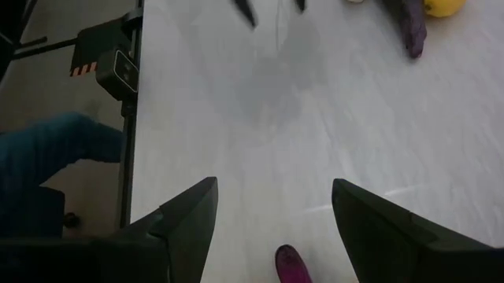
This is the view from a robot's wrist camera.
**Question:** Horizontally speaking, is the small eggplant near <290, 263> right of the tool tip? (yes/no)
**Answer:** yes

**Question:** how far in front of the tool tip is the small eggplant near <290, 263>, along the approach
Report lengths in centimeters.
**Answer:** The small eggplant near <290, 263>: 5.5 centimeters.

